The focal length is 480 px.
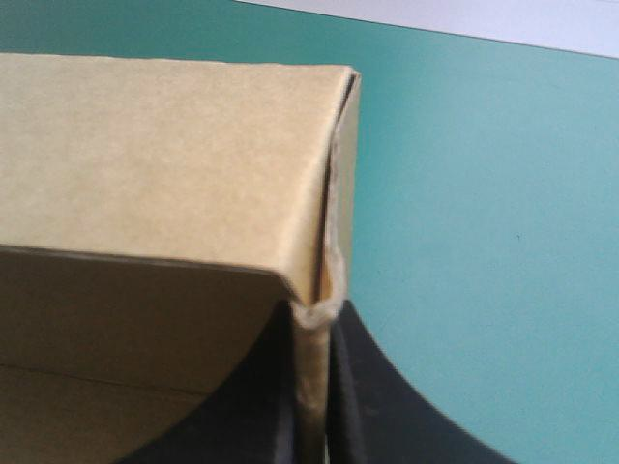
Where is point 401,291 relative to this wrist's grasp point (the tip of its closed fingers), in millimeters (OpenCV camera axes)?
(55, 18, 168)

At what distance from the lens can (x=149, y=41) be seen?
48.2cm

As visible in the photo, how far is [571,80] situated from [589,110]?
38 mm

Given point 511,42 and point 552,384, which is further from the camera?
point 511,42

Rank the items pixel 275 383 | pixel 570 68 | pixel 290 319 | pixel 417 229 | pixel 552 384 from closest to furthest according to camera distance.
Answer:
1. pixel 275 383
2. pixel 290 319
3. pixel 552 384
4. pixel 417 229
5. pixel 570 68

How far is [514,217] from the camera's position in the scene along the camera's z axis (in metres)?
0.318

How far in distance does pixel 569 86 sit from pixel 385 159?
17.0 centimetres

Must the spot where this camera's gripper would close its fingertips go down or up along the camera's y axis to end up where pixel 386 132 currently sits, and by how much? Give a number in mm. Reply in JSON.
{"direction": "up", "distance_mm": 93}

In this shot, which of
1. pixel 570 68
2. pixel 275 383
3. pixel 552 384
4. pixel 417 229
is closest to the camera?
pixel 275 383

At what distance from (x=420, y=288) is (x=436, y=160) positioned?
110 millimetres

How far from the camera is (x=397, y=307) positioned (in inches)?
11.19

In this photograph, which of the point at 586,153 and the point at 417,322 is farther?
the point at 586,153

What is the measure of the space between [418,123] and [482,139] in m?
0.050

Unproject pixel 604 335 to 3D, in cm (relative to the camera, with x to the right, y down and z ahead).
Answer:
(16.3, 6.9, 26.5)

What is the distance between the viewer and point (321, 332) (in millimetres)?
92

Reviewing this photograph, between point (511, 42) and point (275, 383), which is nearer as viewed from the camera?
point (275, 383)

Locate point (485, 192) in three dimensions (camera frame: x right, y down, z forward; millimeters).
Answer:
(123, -12, 333)

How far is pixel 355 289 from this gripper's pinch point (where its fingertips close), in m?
0.174

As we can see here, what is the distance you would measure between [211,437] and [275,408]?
12 mm

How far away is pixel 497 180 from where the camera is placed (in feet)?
1.112

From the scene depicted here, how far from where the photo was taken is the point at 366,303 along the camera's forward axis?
28.7 centimetres

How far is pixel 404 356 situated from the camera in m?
0.265

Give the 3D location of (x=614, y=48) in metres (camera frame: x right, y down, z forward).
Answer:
(0.267, -0.140, 0.420)

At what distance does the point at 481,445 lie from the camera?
0.064 m

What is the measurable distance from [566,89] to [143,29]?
404 mm

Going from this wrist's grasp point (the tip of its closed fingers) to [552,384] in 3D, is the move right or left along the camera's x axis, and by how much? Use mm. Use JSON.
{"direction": "right", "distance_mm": 126}

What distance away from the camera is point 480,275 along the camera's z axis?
294 millimetres
